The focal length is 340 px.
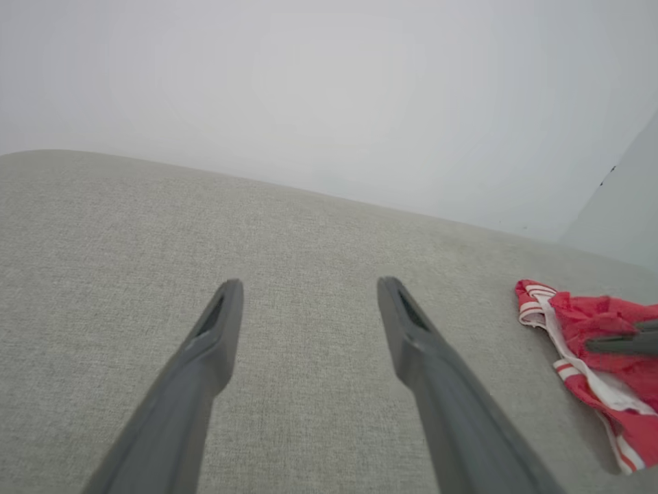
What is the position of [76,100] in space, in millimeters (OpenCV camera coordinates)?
(-406, -236, 505)

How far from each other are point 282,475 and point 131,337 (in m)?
0.124

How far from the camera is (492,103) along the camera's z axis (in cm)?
59.7

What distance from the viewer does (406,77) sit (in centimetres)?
55.2

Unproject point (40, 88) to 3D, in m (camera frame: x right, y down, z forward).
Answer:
(-0.456, -0.250, 0.487)

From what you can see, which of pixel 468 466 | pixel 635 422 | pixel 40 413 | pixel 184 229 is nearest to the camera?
pixel 468 466

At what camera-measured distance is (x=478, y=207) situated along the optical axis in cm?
72.1

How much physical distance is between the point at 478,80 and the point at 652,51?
32.4 centimetres

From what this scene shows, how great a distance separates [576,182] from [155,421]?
0.873 m

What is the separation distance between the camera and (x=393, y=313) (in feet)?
0.301

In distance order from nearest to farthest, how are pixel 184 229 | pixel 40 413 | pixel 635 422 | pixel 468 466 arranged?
pixel 468 466 < pixel 40 413 < pixel 635 422 < pixel 184 229

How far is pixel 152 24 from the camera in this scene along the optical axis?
1.513ft

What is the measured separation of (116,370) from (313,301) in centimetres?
14.4

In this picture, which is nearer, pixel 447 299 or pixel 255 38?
pixel 447 299

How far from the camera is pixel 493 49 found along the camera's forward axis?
54.3cm

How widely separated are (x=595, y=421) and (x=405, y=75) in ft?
1.684

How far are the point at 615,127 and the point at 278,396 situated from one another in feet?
2.649

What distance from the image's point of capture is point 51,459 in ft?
0.501

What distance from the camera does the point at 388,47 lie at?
0.521m

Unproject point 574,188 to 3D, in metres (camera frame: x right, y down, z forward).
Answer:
(0.522, -0.125, 0.723)

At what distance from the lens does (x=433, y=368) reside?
0.074m

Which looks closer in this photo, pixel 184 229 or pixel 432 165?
pixel 184 229
